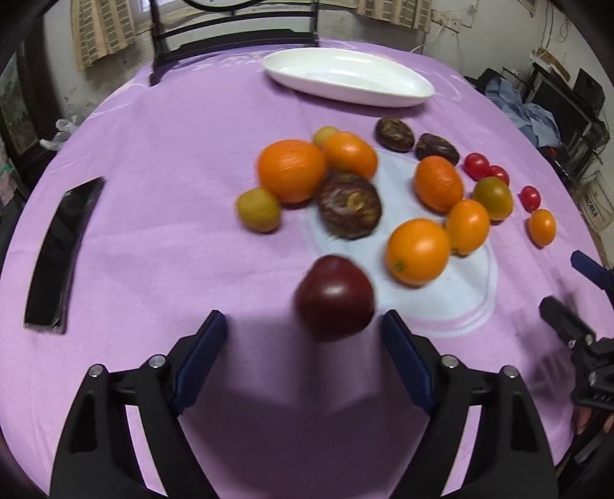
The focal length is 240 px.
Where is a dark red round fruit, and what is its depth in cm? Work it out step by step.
Position in the image: (335, 297)
Edges: (303, 323), (365, 274)
Size in pixels = sqrt((365 - 303)^2 + (323 - 274)^2) = 79 px
Real size ≈ 3.4 cm
Depth = focal length * real size / size in pixels = 240 * 3.4 / 79 = 10.3 cm
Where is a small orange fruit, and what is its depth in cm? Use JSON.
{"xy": [418, 245], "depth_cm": 11.1}
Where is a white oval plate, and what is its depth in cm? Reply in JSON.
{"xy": [352, 76], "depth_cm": 29.6}
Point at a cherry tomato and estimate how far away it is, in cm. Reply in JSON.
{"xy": [476, 165], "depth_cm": 17.8}
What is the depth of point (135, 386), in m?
0.053
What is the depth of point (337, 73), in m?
0.300
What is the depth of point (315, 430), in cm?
9.2
